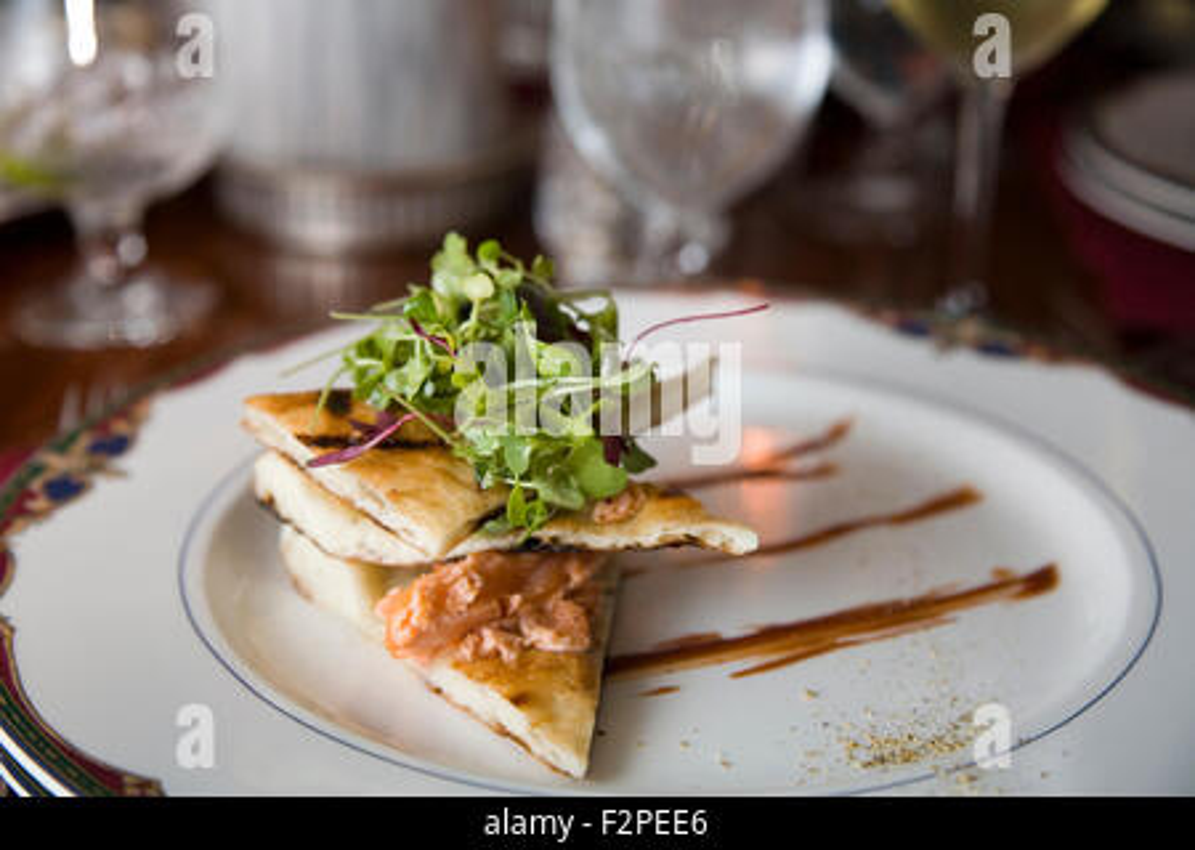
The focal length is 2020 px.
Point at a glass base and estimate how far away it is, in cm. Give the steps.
Position in the image: (112, 314)
Opposite edges: (14, 322), (213, 304)
Apparent span = sqrt((213 - 14)^2 + (322 - 304)^2) = 200 px
True span ≈ 6.8 cm
Depth = focal length * true span / apparent span = 2020 * 6.8 / 200 = 68.7 cm
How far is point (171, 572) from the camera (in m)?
0.506
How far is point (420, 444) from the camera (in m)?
0.504
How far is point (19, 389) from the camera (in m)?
0.640
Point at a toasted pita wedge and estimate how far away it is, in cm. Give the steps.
Position in the image: (558, 532)
Opposite edges: (261, 500), (755, 537)
Apparent span = sqrt((755 - 261)^2 + (537 - 500)^2) = 495 px
True span ≈ 12.2 cm
Depth = focal length * true span / apparent span = 2020 * 12.2 / 495 = 49.8 cm
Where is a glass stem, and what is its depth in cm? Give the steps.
Position in the image: (975, 195)
Opposite edges: (962, 314), (986, 83)
Apparent span = sqrt((986 - 962)^2 + (314 - 83)^2) = 232 px
True span ≈ 7.6 cm
Depth = focal length * true span / apparent span = 2020 * 7.6 / 232 = 66.2 cm
